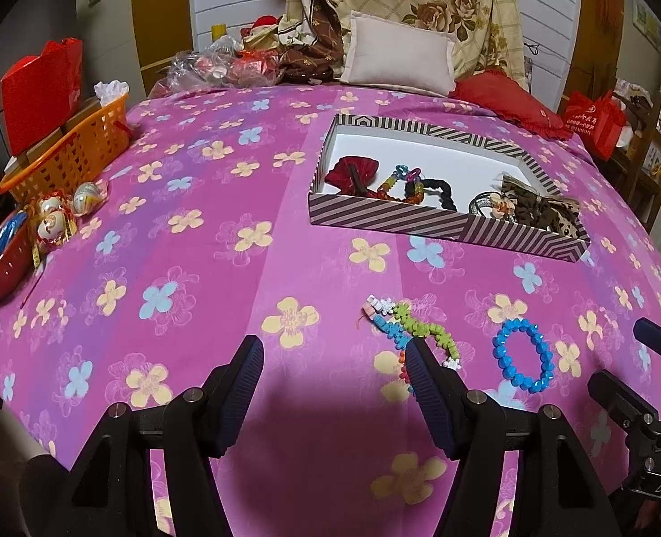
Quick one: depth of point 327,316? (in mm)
200

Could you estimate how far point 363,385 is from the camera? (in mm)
167

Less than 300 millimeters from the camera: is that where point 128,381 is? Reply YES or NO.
YES

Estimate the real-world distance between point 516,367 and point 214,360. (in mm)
225

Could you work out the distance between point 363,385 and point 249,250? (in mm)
151

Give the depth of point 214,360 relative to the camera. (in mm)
175

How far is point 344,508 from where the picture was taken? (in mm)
115

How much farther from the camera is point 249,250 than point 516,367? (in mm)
73

